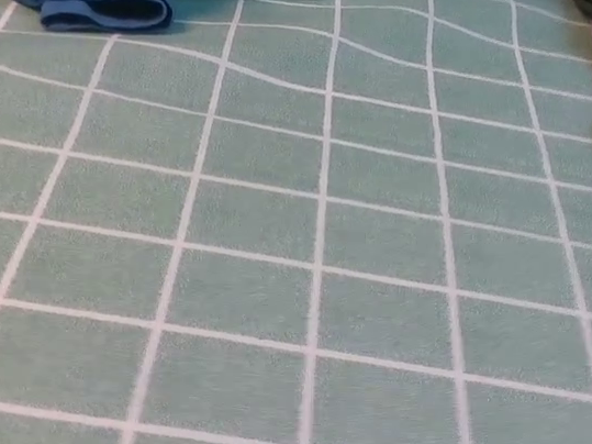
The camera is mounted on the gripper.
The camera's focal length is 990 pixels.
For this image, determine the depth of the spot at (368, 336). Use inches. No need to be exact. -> 13in.
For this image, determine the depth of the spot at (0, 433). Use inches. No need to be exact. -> 11in.
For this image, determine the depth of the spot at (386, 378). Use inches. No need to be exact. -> 12in.
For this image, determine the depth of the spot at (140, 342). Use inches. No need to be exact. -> 12in.
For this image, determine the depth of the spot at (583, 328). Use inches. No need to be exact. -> 14in.
